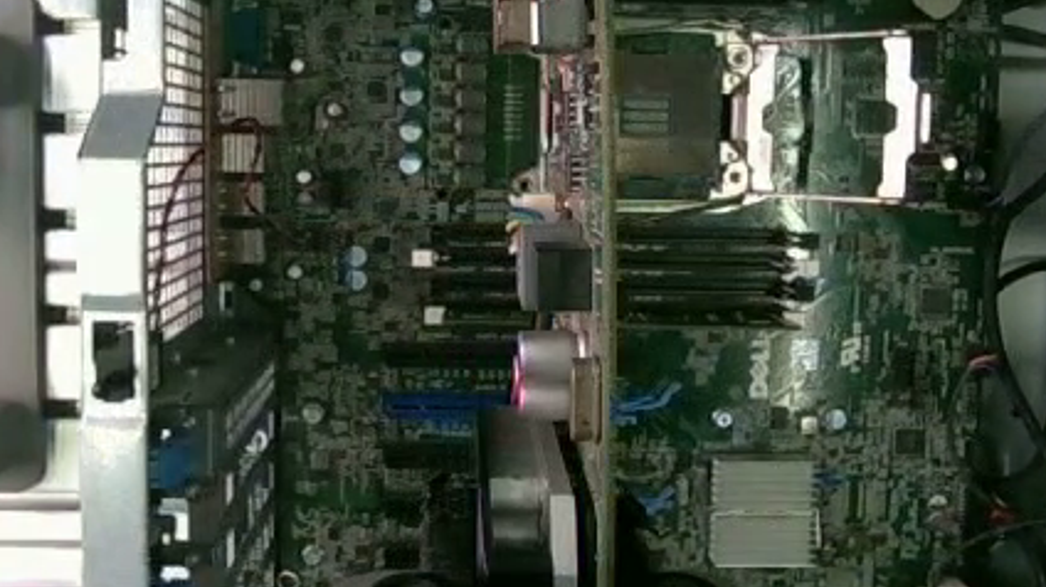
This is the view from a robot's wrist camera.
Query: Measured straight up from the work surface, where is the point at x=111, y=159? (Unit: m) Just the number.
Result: 0.164
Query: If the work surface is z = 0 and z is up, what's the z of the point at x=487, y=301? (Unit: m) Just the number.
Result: 0.015
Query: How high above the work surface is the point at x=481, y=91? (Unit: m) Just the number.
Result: 0.018
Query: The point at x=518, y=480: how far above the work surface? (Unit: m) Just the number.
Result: 0.273
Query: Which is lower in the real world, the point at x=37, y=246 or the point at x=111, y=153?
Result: point at x=37, y=246
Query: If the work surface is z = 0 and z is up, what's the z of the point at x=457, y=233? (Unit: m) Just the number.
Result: 0.016
